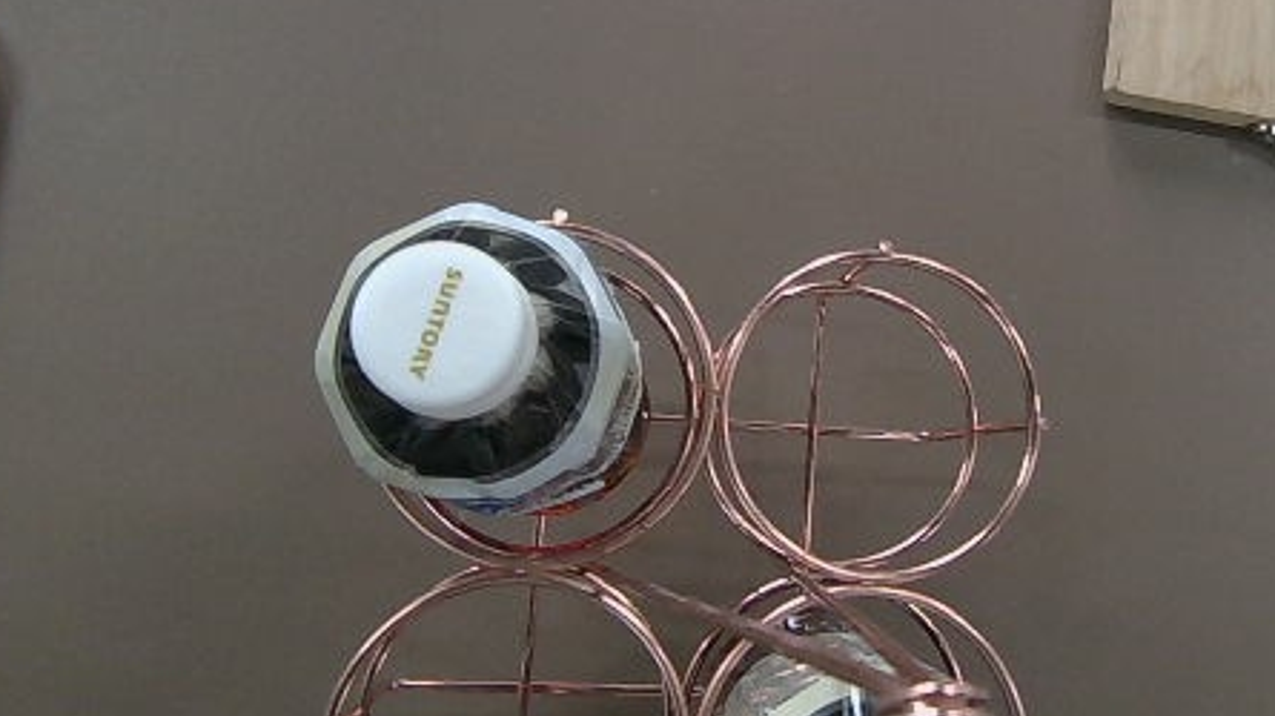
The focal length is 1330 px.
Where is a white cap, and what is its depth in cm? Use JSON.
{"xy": [442, 322], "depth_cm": 26.7}
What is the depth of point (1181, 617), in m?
0.492
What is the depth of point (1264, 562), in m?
0.498
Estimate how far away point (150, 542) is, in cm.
46.2
